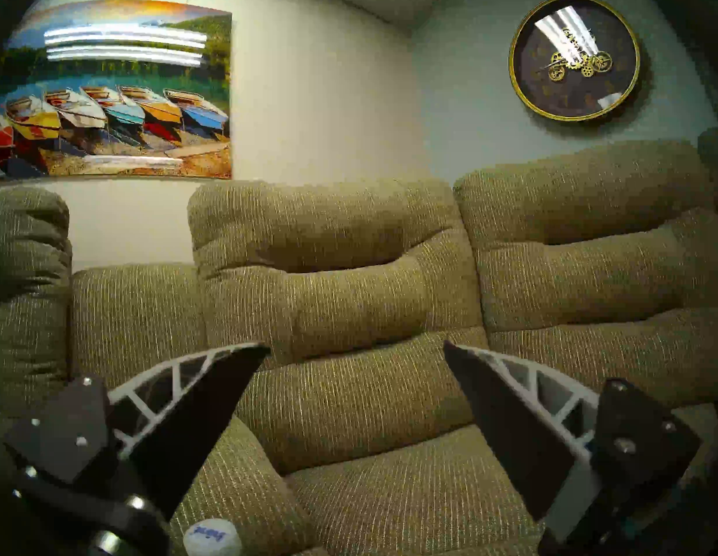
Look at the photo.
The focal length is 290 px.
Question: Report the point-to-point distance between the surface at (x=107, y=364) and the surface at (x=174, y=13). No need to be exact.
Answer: about 133 centimetres

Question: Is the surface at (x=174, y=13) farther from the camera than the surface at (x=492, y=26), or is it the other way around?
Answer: the surface at (x=492, y=26)

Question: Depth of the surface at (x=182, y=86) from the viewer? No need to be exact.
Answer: about 90 centimetres

